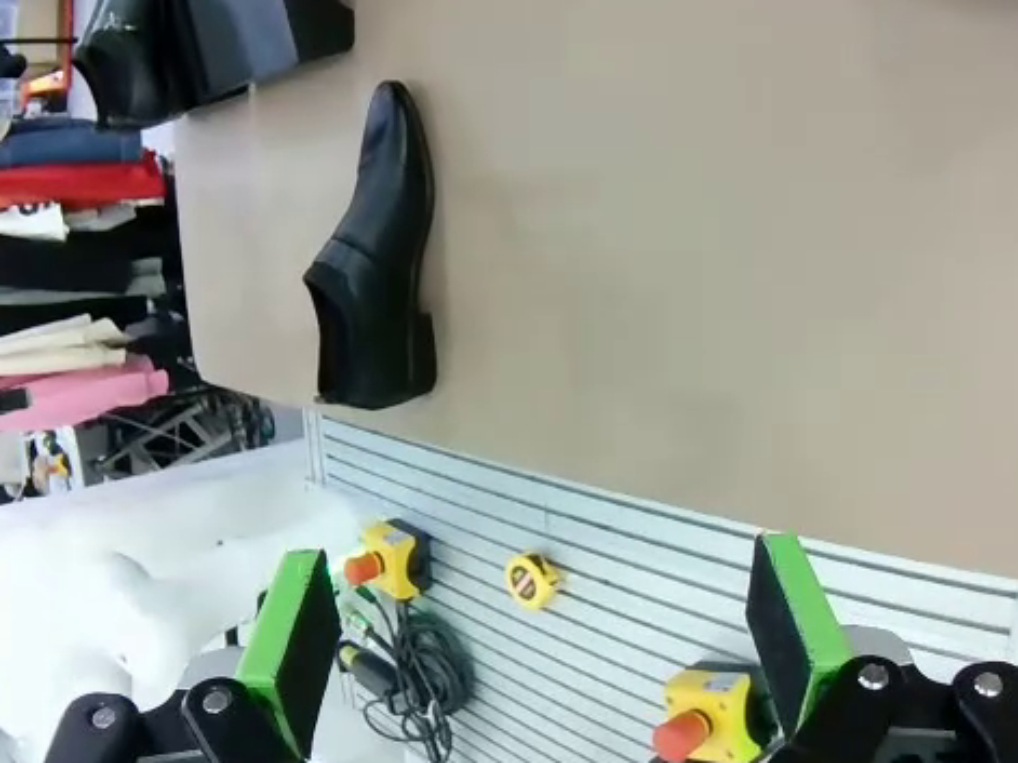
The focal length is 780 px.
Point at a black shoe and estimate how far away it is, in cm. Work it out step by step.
Location: (379, 362)
Edge pixels: (368, 113), (371, 409)
Span in pixels = sqrt((371 - 368)^2 + (409 - 113)^2) = 296 px
Actual span: about 25.0 cm
Depth = focal length * actual span / span in pixels = 780 * 25.0 / 296 = 65.9 cm
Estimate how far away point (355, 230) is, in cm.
62.0
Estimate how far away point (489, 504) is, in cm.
87.4
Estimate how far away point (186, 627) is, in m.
0.859
